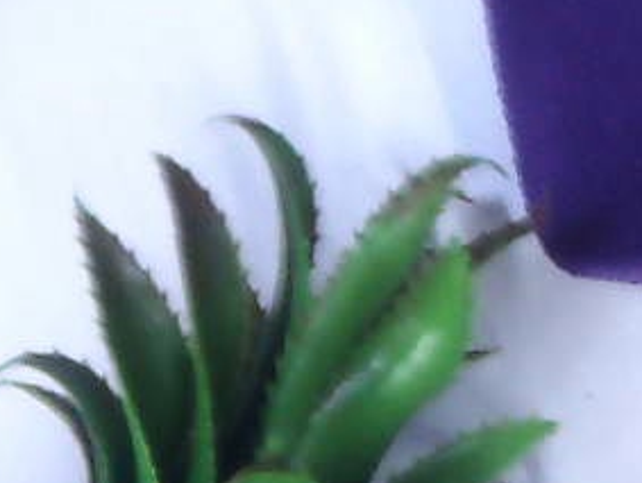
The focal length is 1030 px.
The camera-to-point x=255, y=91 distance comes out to 21 centimeters.
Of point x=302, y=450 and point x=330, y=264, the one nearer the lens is point x=302, y=450.
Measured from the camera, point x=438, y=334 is 14 centimeters away.
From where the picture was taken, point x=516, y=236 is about 18 centimeters away.
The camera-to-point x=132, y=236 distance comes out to 22 centimeters.
